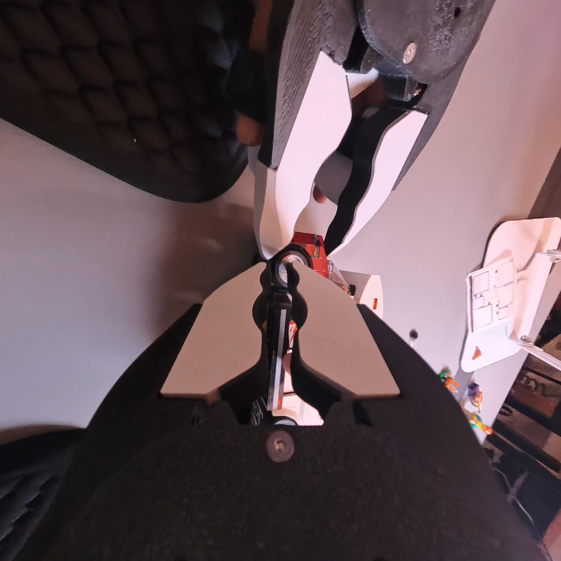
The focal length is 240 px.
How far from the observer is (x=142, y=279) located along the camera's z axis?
16.6 cm

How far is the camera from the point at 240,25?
0.133 meters

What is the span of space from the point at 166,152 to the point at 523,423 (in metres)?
2.477

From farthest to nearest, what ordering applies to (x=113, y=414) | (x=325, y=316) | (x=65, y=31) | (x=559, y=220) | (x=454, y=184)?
(x=559, y=220), (x=454, y=184), (x=65, y=31), (x=325, y=316), (x=113, y=414)

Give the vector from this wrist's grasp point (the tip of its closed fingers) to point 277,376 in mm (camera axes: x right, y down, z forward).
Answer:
(-1, 70, 6)

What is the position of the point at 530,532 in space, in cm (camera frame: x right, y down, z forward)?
(125.9, 127.2, 118.7)

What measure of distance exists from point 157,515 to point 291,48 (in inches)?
4.80

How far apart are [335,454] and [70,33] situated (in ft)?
0.646

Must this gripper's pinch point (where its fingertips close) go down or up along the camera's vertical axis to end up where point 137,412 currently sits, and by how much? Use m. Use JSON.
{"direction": "down", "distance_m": 0.041}

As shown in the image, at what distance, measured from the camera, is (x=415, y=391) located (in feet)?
0.210

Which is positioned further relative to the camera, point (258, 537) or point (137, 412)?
point (137, 412)

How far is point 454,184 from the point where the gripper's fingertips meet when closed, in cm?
23.6

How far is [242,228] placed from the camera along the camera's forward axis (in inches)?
7.19

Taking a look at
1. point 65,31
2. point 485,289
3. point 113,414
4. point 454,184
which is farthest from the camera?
point 485,289

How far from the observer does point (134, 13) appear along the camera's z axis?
0.382 feet

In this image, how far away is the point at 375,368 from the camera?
0.229ft

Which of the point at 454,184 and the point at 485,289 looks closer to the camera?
the point at 454,184

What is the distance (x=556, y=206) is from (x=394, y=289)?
29.9 centimetres

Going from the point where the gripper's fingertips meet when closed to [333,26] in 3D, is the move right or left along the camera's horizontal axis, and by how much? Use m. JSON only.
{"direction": "right", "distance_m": 0.018}

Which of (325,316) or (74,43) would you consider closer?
(325,316)

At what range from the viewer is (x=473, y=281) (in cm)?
30.7

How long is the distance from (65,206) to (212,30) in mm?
131

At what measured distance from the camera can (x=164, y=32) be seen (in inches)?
4.81

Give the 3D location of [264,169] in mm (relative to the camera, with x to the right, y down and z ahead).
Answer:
(-7, -48, 102)

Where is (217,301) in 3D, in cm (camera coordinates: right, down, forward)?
(-2.6, 0.9, 9.7)

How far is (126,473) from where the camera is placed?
45 millimetres

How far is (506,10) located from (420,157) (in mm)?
149
